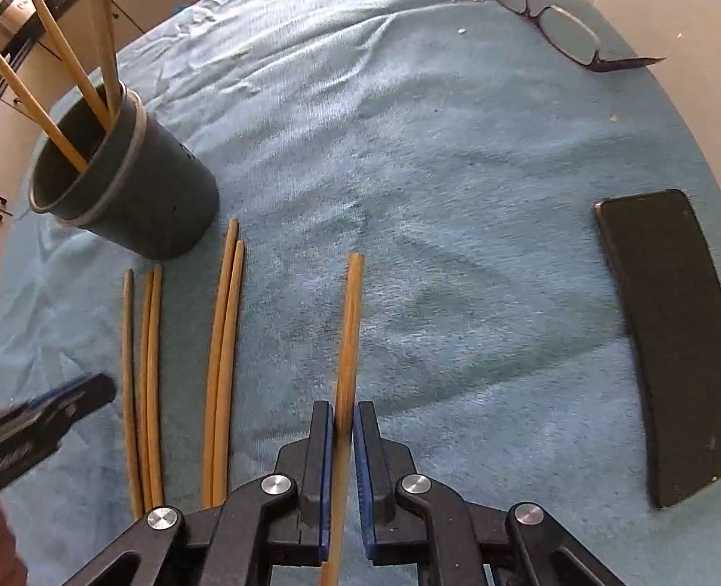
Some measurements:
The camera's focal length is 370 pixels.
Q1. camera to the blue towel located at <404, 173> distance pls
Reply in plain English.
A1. Roughly 19.6 cm.

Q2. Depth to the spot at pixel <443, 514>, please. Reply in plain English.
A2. Maybe 6.2 cm.

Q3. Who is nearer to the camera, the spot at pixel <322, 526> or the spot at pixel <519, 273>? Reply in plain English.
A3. That would be the spot at pixel <322, 526>.

